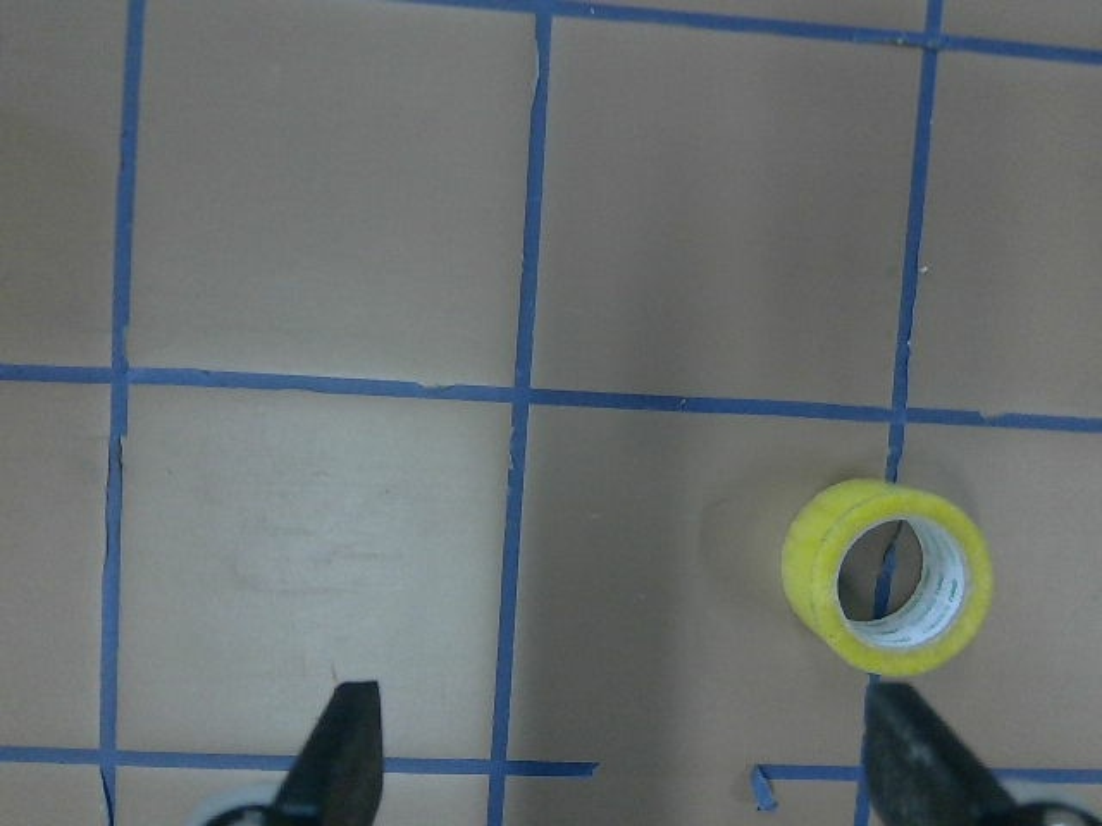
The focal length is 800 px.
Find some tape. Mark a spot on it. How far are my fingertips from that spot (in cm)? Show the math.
Where the fingertips would meet: pixel (617, 702), depth: about 16.0 cm
Tape: pixel (939, 620), depth: about 48.1 cm
Forward = object depth - fingertip depth = 48.1 - 16.0 = 32.1 cm
Right of the fingertips: about 21.9 cm
Down from the fingertips: about 6.6 cm
Straight-line distance = sqrt(forward^2 + right^2 + down^2) = sqrt(32.1^2 + 21.9^2 + 6.6^2) = 39.4 cm
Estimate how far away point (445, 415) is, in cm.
49.2
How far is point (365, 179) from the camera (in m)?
0.481
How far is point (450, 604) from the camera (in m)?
0.499
